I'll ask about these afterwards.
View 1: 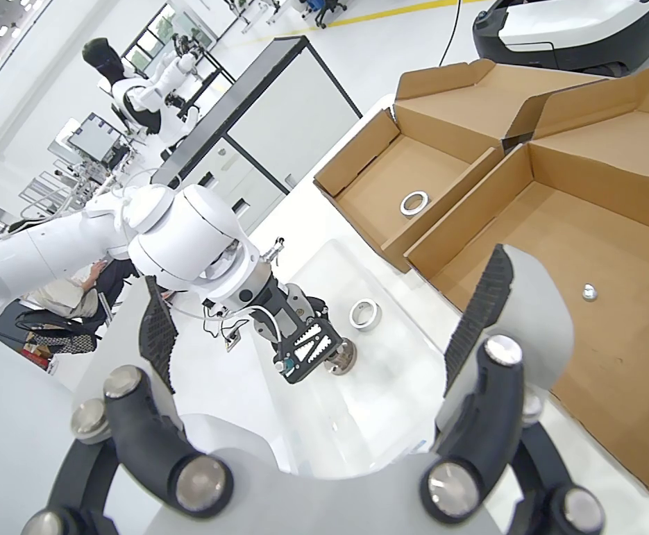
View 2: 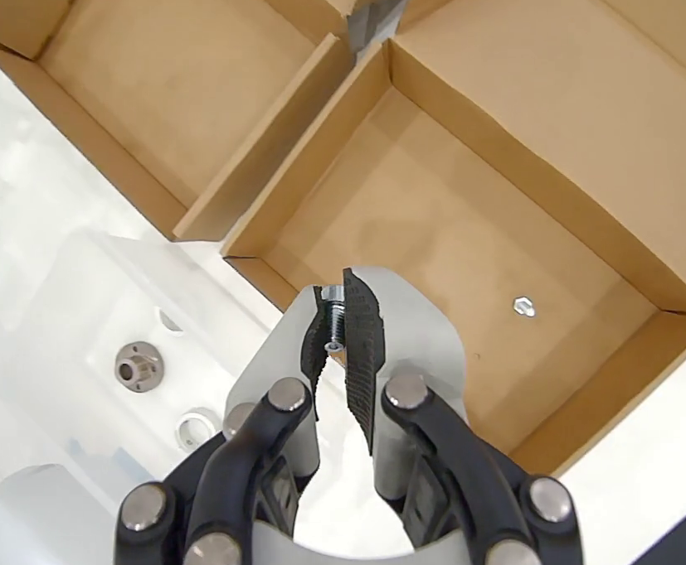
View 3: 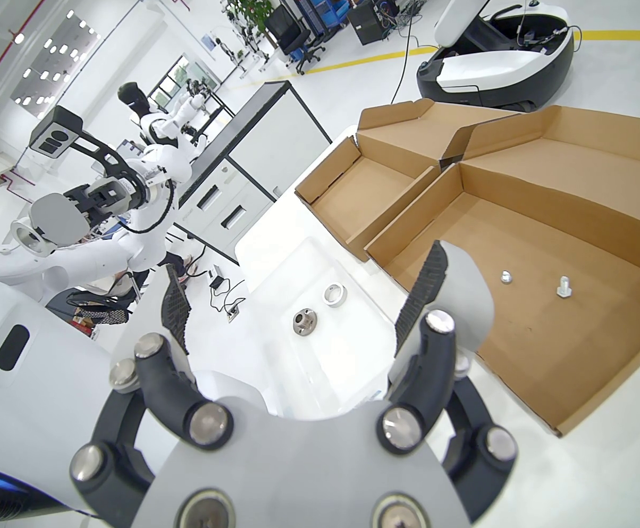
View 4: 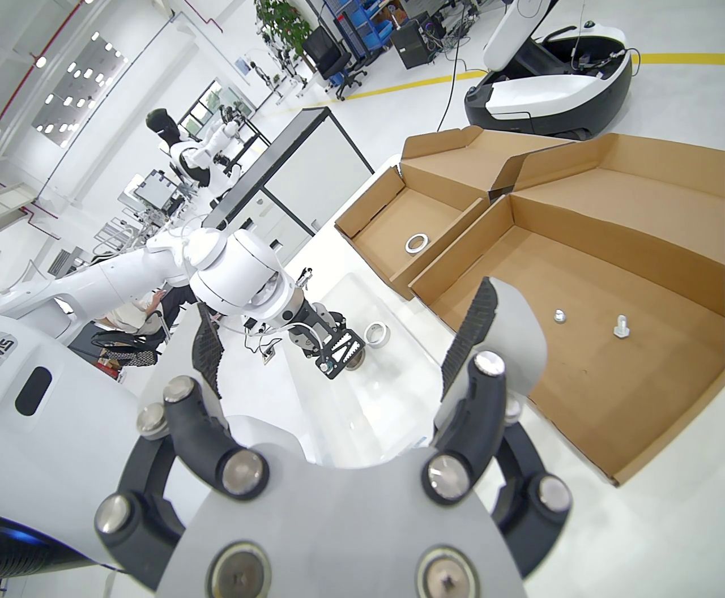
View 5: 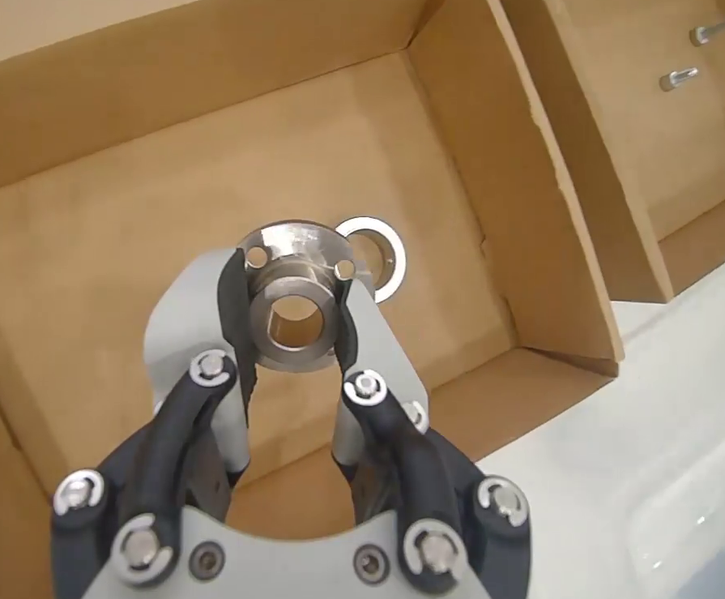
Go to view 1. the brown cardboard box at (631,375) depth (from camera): 0.28 metres.
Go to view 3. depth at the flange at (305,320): 0.50 metres.
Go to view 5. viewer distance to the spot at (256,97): 0.21 metres.
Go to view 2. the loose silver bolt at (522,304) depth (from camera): 0.34 metres.
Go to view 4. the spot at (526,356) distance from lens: 0.08 metres.
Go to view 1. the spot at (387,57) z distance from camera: 2.65 metres.
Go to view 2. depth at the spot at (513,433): 0.35 metres.
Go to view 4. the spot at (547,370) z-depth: 0.32 metres.
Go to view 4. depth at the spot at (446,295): 0.46 metres.
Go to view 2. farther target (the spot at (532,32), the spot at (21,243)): The spot at (21,243).
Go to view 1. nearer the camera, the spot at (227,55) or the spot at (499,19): The spot at (499,19).
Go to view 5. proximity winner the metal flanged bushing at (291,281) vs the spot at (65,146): The metal flanged bushing at (291,281).
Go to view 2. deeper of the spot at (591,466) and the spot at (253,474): The spot at (591,466).
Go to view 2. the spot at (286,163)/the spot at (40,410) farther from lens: The spot at (40,410).
